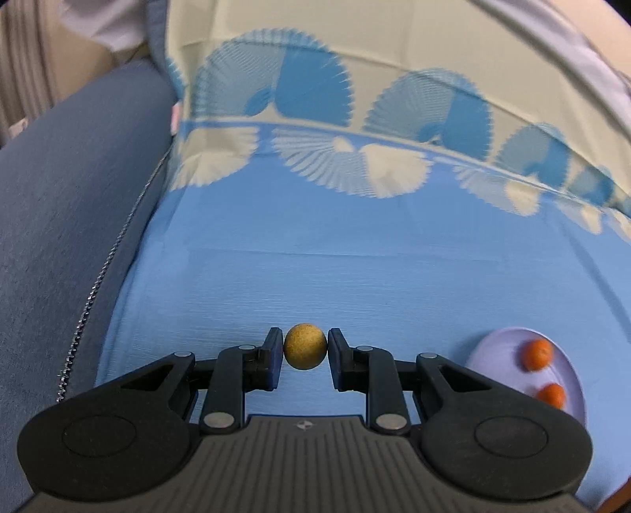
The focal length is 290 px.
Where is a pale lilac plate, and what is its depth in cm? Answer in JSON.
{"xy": [497, 351], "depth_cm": 25.9}
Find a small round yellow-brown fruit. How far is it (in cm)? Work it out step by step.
Position in the image: (306, 346)
Endpoints: (305, 323), (305, 370)
Size in the image = 370 - 323 = 47 px
Physical size: about 2.4 cm
Depth = focal length * physical size / size in the image = 290 * 2.4 / 47 = 14.8 cm
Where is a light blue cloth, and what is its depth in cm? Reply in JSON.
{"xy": [316, 276], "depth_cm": 31.6}
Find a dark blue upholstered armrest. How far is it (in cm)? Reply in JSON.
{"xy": [67, 221], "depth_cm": 18.8}
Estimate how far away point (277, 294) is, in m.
0.295
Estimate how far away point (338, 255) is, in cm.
33.8
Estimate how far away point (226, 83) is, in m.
0.387
